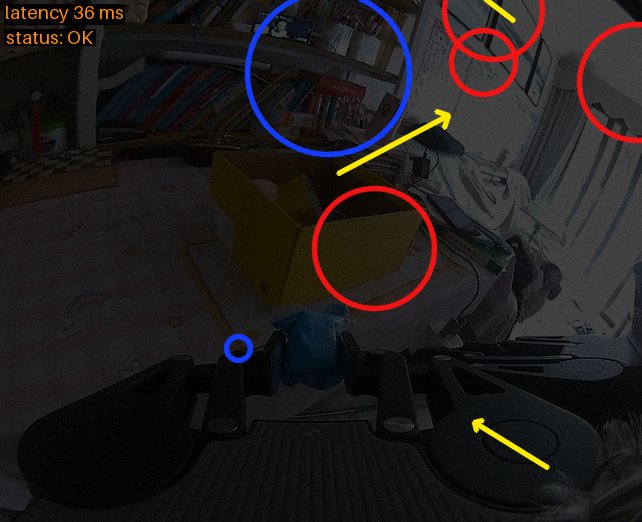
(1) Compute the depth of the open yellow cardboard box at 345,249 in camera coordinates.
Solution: 13.2 in
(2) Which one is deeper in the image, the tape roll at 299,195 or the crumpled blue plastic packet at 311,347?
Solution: the tape roll
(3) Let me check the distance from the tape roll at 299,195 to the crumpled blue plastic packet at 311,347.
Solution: 11.8 in
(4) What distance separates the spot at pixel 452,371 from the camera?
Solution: 3.3 in
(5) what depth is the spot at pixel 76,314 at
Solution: 10.0 in
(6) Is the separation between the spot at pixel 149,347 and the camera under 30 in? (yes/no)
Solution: yes
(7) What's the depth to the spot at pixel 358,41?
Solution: 27.1 in
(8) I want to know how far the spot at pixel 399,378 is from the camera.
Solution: 3.2 in
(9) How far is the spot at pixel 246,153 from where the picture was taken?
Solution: 16.4 in
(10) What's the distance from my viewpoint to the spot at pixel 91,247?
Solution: 13.3 in
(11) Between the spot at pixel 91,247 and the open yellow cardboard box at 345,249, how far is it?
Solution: 13.6 in
